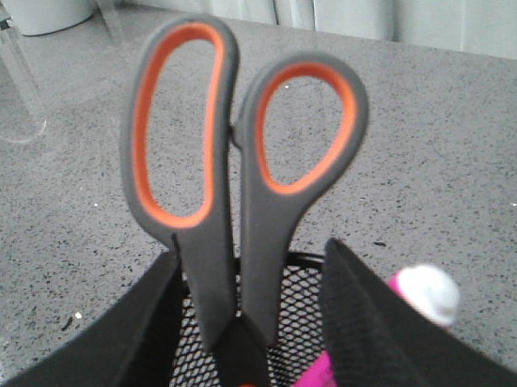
Query: If a push sent the scissors near column 273, row 205 sliding away from the magenta pen near column 423, row 285, which direction would it head from the camera's viewpoint, left or right?
Result: Left
Query: If the arm must grab whichever item is horizontally nearer the right edge of the image, which does it take, the scissors near column 273, row 205 or the magenta pen near column 423, row 285?
Result: The magenta pen
Query: If the image is covered over from the bottom upward, is the magenta pen near column 423, row 285 hidden before the scissors near column 273, row 205?
Result: Yes
